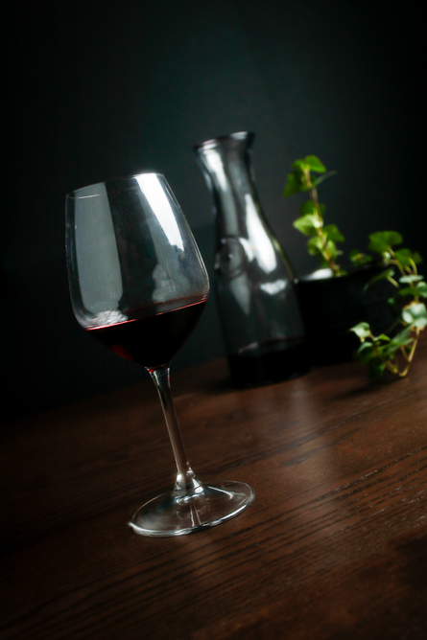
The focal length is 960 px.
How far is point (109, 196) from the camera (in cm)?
59.9
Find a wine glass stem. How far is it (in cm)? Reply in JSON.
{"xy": [174, 429], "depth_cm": 62.1}
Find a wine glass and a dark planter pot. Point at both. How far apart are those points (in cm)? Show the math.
Wine glass: at (147, 317), depth ≈ 60.7 cm
Dark planter pot: at (342, 310), depth ≈ 92.5 cm
Offset in the image plane ≈ 16.6 cm
Depth offset = 92.5 − 60.7 = 31.8 cm
Straight-line distance = √(offset in the image plane² + depth offset²) = √(16.6² + 31.8²) = 35.9 cm
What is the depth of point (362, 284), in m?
0.919
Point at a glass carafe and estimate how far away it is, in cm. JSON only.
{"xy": [249, 271], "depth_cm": 92.5}
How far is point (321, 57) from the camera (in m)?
1.274
